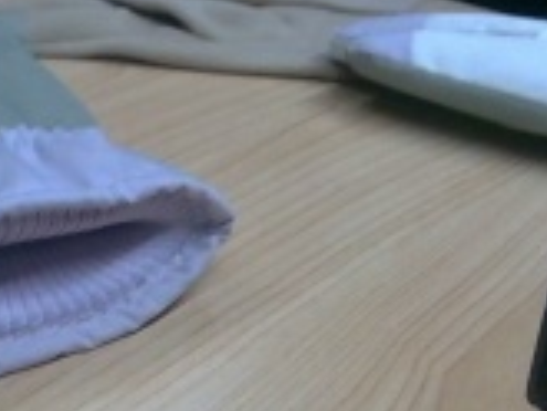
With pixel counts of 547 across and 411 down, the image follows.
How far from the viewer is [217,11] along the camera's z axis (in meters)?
0.380

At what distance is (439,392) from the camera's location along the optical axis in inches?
7.55

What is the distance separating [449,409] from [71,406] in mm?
93

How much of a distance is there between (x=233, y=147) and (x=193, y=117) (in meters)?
0.030

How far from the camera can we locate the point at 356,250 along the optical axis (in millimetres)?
243

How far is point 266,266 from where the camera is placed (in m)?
0.227

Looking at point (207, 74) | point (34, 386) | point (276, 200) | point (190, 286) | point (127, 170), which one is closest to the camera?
point (34, 386)

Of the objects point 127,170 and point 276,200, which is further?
point 276,200

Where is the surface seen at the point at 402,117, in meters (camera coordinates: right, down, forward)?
(0.056, -0.039, 0.344)

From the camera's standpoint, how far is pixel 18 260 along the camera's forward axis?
0.592 feet

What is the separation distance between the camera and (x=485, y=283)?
23.9cm

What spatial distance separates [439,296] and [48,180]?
0.404ft

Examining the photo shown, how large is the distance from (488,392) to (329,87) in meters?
0.200

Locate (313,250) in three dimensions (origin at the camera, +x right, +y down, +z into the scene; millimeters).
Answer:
(12, 15, 239)

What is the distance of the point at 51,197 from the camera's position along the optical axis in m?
0.164

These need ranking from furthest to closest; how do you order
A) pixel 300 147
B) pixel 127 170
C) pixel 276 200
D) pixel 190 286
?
1. pixel 300 147
2. pixel 276 200
3. pixel 190 286
4. pixel 127 170

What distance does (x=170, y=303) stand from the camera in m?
0.201

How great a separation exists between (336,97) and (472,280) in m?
0.140

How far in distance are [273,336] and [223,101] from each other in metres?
0.158

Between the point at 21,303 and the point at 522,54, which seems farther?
the point at 522,54

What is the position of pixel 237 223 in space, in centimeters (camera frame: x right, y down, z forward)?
(-1.3, 0.6, 24.6)

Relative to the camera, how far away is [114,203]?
0.573 feet
